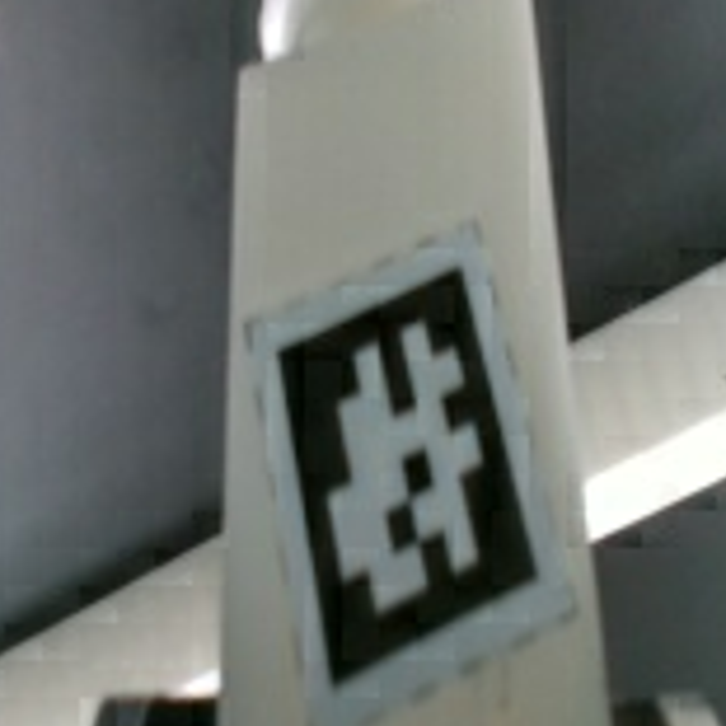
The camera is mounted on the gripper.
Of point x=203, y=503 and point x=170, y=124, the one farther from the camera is point x=203, y=503.
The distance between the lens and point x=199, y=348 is 22.4 cm.
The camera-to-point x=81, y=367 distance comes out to 22.0 cm.
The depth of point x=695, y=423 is 22.1 cm.
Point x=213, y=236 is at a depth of 20.5 cm.
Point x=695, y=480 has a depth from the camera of 23.1 cm.
